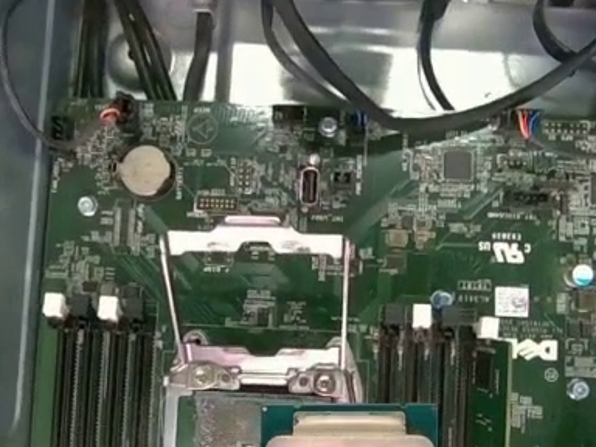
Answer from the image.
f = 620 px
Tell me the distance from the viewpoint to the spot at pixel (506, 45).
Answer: 26.4cm.
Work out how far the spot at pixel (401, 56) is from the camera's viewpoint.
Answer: 26.5cm.
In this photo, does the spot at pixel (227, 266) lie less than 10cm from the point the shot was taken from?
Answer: No.
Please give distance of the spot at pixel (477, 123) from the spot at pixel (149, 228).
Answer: 13.7cm.
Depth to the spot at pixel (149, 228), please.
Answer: 24.6cm.
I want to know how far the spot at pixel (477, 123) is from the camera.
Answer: 24.6cm.
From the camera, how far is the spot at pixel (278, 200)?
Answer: 24.5cm.
